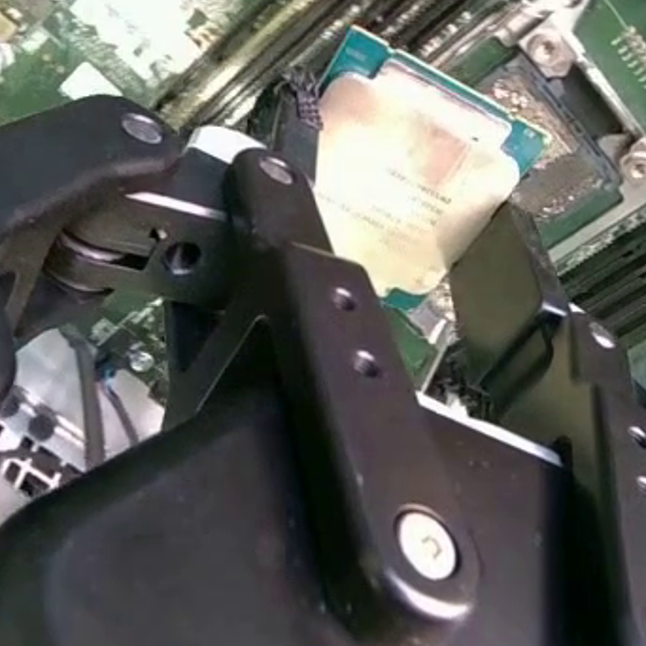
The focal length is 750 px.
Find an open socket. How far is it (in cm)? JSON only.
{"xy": [573, 172], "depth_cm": 21.5}
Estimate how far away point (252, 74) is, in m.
0.202
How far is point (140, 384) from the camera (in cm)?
28.5
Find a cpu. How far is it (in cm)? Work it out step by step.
Location: (420, 172)
Edges: (321, 128), (482, 227)
Apparent size = sqrt((482 - 321)^2 + (227 - 128)^2) = 189 px
Actual size ≈ 4.0 cm
Distance = focal length * actual size / apparent size = 750 * 4.0 / 189 = 15.9 cm
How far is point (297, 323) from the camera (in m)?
0.083
